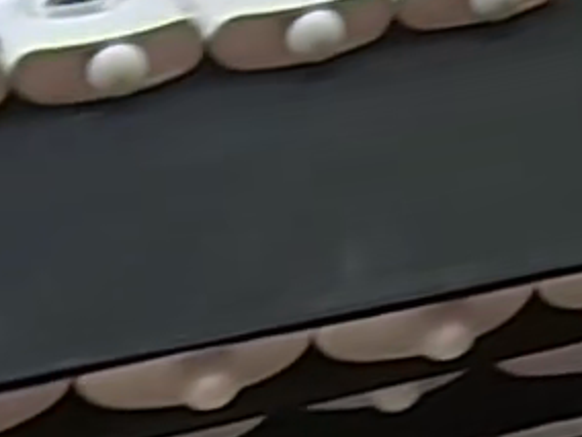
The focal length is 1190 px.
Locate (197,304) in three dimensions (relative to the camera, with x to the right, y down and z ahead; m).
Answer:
(-0.023, 0.021, 0.288)

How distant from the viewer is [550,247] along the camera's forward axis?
0.292 m

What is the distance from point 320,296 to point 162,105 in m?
0.097

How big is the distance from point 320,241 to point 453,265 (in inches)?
1.33

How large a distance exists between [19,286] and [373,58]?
0.135 meters

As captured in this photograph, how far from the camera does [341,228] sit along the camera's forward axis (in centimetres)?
30.1

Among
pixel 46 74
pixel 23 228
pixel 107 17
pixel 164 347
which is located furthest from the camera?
pixel 107 17

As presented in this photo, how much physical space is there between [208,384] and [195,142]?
0.280 feet

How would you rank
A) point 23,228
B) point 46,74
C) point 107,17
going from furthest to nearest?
point 107,17, point 46,74, point 23,228

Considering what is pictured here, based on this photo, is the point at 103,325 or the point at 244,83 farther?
the point at 244,83

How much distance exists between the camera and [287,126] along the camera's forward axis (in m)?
0.340

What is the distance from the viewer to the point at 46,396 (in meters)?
0.287

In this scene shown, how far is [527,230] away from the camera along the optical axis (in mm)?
296

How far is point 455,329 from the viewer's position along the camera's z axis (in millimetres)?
288

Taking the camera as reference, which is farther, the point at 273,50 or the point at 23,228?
the point at 273,50

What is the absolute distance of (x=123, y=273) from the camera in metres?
0.297

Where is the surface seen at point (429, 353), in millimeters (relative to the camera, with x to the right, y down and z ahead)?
(34, 33, 291)

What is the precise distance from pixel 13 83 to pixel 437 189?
0.133m

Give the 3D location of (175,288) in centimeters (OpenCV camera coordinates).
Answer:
(-2.8, 1.7, 29.2)

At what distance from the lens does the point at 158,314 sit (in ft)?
0.937

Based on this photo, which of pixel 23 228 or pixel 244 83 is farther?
pixel 244 83

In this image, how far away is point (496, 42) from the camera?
37.2cm

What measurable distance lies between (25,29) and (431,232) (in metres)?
0.161
